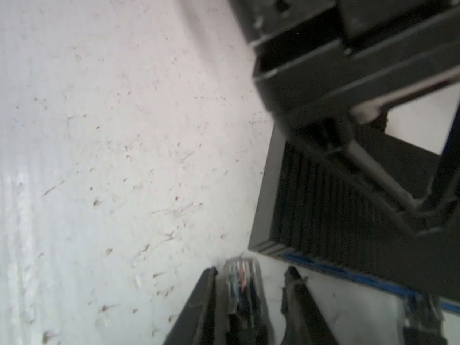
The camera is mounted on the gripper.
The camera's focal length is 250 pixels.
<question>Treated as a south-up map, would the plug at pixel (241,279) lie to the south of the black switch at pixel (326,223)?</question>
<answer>no</answer>
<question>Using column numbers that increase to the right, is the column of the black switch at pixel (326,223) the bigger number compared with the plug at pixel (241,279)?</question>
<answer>yes</answer>
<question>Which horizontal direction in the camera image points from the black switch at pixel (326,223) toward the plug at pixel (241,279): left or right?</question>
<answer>left</answer>
